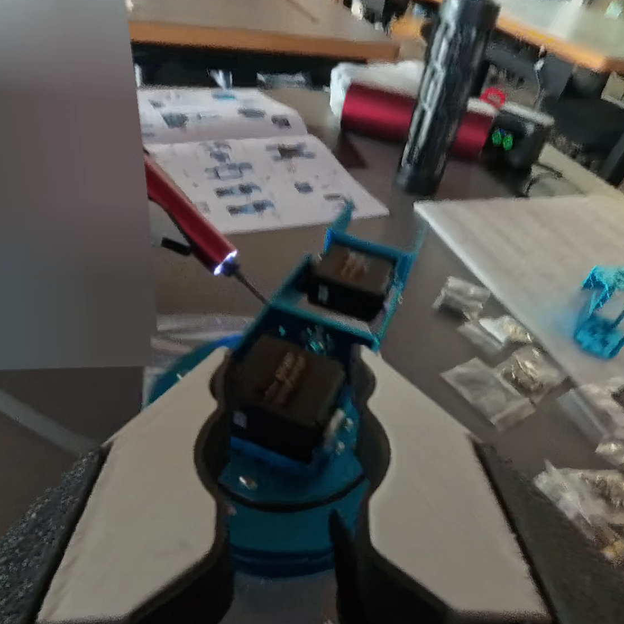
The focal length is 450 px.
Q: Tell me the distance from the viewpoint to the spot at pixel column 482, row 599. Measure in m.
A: 0.058 meters or so.
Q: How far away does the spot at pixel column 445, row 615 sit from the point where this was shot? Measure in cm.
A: Roughly 5.6 centimeters from the viewpoint.
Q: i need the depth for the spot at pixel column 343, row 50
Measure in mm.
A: Looks like 1218 millimeters.
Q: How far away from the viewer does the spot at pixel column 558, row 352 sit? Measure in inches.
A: Around 14.8 inches.
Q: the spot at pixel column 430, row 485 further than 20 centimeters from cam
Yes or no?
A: No
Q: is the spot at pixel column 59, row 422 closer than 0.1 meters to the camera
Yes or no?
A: No
